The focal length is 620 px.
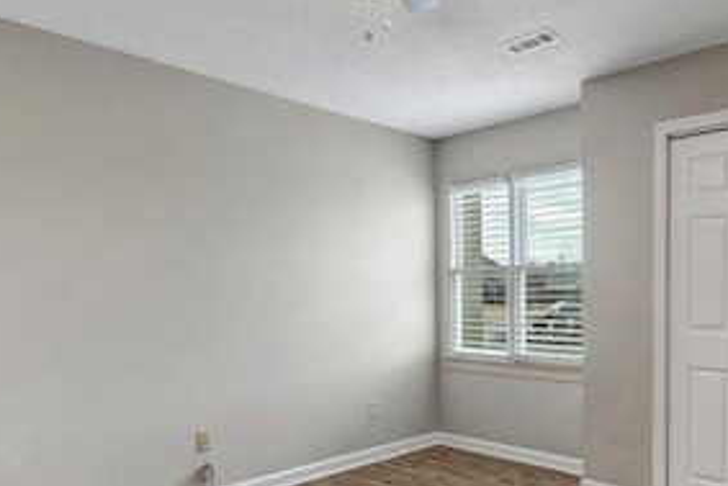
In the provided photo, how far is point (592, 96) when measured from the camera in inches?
140

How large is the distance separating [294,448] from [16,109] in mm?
2363

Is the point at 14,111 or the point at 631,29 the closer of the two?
the point at 631,29

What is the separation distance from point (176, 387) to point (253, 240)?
38.6 inches

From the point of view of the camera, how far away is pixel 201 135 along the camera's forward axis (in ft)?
12.9

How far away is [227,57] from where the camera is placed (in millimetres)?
3652

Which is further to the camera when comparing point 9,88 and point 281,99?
point 281,99

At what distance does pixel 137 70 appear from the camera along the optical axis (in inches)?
148

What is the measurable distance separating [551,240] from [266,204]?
1.92m

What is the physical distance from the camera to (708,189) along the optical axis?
9.74 feet

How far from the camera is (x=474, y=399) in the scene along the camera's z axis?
462 cm

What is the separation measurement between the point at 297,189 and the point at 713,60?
8.57 feet

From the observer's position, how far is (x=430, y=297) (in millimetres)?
4981

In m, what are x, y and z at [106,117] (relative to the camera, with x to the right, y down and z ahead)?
(-1.25, -0.61, 3.64)

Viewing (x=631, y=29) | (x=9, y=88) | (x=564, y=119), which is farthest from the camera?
(x=564, y=119)

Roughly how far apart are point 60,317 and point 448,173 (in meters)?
2.81

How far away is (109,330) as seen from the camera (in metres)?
3.54

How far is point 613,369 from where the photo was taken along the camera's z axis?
3315mm

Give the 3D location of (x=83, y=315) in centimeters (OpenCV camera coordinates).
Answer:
(-135, 40, 348)

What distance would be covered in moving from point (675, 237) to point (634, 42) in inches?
40.3

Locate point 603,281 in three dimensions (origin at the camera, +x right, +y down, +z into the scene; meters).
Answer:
(1.42, 0.23, 3.41)

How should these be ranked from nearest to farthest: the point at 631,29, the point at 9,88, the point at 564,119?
the point at 631,29 → the point at 9,88 → the point at 564,119

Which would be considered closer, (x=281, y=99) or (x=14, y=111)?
(x=14, y=111)
